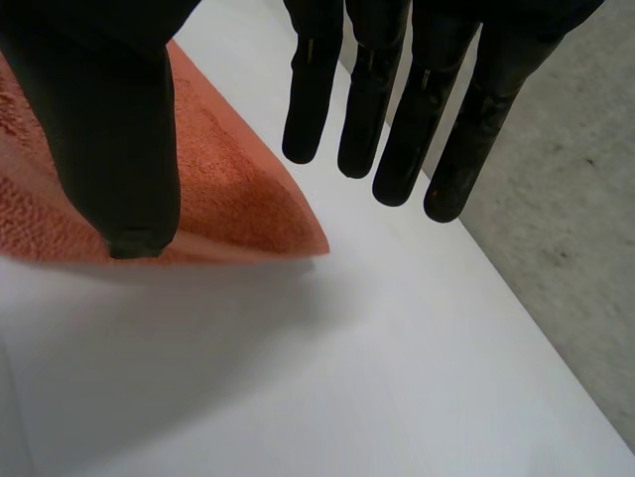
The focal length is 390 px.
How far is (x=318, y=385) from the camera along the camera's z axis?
0.581ft

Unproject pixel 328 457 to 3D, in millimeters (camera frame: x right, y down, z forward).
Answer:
(6, 90, 157)

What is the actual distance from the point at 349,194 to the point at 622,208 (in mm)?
356

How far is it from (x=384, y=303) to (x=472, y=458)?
0.332 ft

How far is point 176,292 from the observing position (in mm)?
157

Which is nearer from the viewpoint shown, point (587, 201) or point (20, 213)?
point (20, 213)

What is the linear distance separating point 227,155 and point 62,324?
12.9 cm

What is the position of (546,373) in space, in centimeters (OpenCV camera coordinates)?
(24.5, 14.5, 40.9)

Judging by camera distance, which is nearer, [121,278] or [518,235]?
[121,278]

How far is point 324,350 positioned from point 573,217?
43.9cm

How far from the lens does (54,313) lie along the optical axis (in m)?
0.122

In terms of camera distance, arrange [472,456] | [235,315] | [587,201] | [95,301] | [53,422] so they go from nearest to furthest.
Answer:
[53,422]
[95,301]
[235,315]
[472,456]
[587,201]

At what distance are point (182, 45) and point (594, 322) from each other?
1.768 feet

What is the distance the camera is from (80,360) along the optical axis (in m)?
0.119

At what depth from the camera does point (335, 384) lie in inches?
7.26

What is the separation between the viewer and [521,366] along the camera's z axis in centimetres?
36.7

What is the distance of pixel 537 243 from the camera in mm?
509

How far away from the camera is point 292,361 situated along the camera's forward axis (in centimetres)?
17.5

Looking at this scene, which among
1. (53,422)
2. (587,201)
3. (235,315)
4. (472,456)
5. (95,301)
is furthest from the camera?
(587,201)

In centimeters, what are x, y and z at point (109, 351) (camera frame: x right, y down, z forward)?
(-6.7, 3.8, 12.6)

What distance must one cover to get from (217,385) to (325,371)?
59mm

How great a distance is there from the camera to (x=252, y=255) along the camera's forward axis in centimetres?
19.6

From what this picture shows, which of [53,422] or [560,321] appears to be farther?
[560,321]
